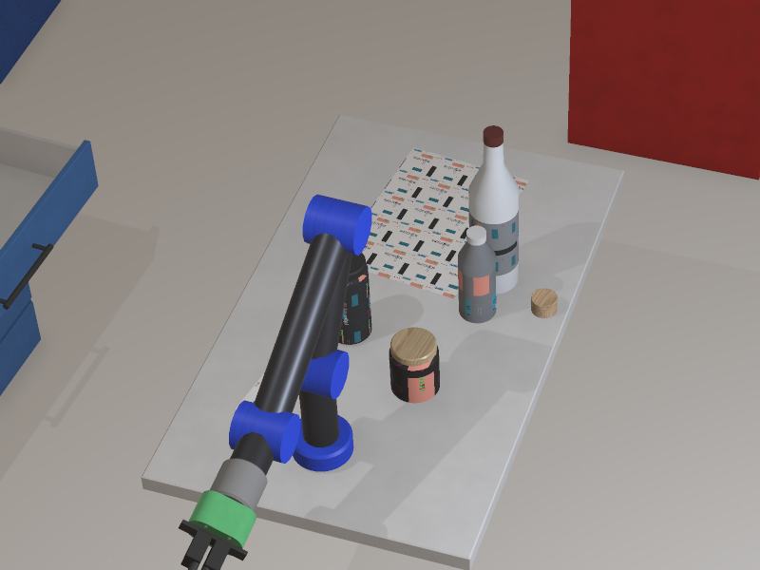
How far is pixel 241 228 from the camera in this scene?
454.9 centimetres

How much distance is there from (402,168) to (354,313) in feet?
1.362

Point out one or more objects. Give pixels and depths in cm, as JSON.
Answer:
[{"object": "bottle", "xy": [497, 208], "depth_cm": 325.3}, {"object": "cylinder", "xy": [543, 303], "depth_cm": 332.5}]

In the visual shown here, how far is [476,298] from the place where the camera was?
330.0 centimetres

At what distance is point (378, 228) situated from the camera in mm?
3497

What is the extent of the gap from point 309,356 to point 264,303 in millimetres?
460

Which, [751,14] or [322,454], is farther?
[751,14]

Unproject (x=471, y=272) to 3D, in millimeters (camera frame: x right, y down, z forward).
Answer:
(138, -19, 3262)

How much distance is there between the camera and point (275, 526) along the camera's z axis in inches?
156.74

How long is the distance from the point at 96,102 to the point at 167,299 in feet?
2.172

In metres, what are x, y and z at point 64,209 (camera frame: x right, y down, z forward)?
(-0.557, -0.133, 3.828)

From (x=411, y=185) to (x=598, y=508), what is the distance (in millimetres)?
788

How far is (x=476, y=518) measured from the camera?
10.069ft

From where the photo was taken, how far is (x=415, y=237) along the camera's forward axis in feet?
11.412

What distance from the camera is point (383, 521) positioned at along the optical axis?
120.96 inches

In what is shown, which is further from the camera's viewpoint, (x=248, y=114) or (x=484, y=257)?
(x=248, y=114)

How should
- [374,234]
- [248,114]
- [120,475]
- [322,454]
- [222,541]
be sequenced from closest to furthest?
[222,541]
[322,454]
[374,234]
[120,475]
[248,114]

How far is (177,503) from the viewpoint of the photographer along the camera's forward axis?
4.031 metres
